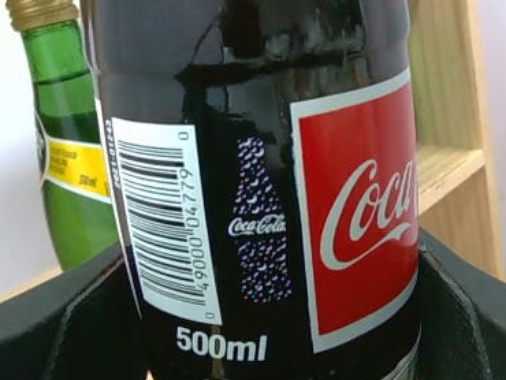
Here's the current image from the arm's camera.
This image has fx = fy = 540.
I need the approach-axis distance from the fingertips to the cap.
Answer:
0.115m.
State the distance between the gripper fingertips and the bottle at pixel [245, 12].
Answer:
0.081m.
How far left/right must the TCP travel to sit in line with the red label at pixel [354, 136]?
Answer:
0.014m to the right.
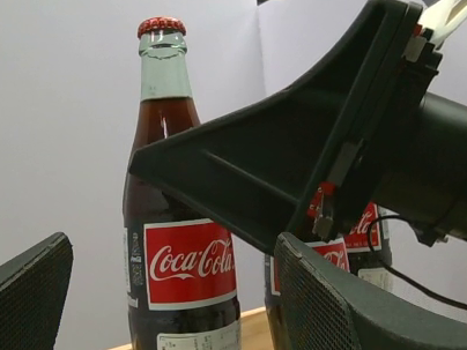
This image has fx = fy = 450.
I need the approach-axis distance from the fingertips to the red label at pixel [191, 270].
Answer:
0.034m.
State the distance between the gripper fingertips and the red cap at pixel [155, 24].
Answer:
0.152m.
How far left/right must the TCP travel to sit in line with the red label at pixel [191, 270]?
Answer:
0.007m to the right.
